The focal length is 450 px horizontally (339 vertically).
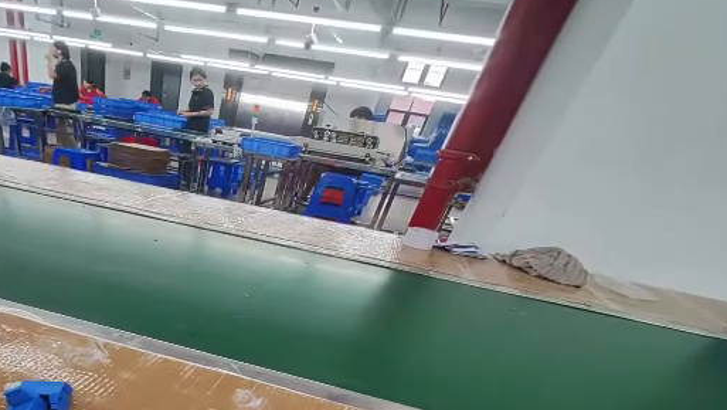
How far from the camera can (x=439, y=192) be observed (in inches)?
82.85

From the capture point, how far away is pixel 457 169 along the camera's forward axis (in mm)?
2122

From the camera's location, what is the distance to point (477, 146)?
2150mm

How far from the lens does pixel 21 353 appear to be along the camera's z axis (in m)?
0.368

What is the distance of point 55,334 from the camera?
1.380ft

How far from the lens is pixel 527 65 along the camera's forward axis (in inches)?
86.56

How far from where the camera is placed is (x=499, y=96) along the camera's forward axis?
85.23 inches
